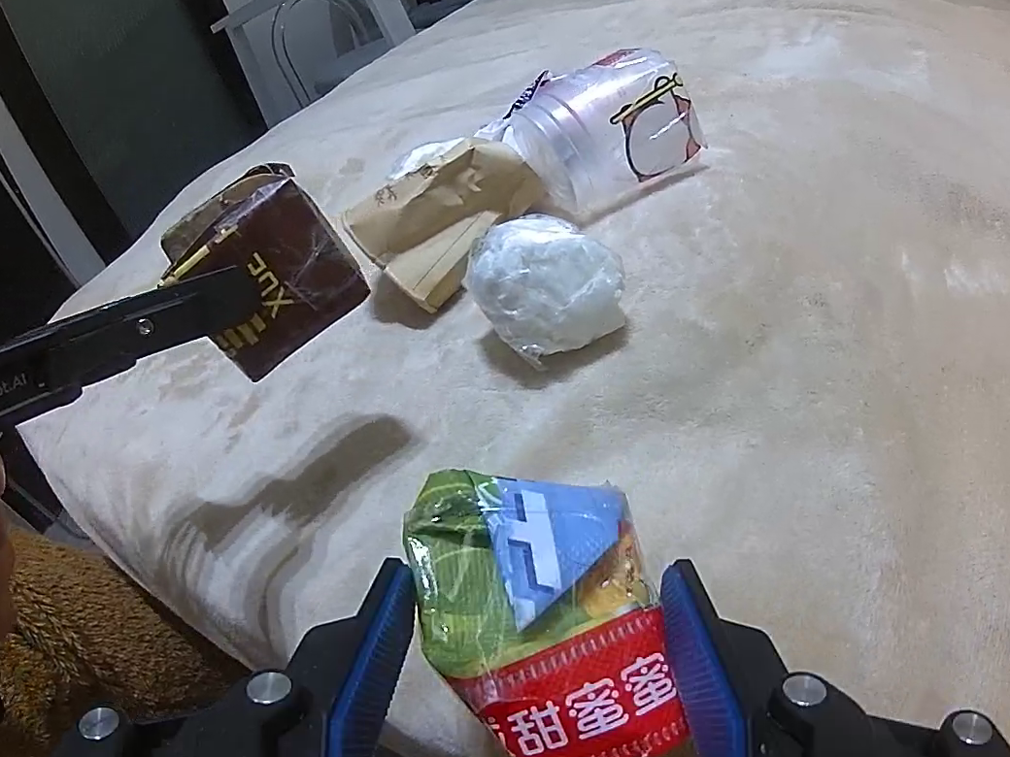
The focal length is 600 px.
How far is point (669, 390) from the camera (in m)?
0.212
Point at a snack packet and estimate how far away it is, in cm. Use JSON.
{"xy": [542, 626], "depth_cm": 10.9}
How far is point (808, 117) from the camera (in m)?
0.290
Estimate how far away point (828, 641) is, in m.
0.143
